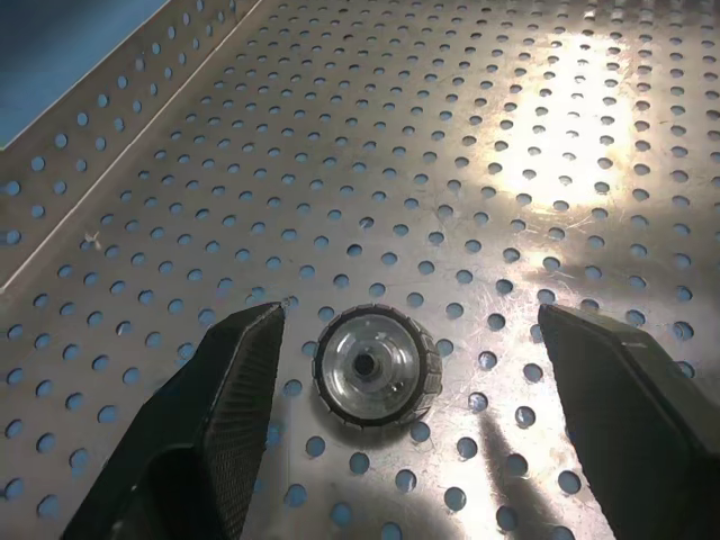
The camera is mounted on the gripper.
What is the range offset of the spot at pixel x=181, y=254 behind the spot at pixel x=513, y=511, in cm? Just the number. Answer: 5.8
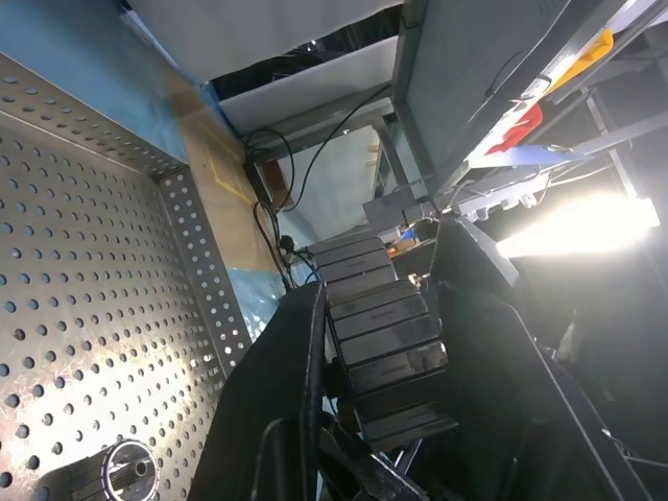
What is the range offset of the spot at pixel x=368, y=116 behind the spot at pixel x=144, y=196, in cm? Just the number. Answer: 72.7
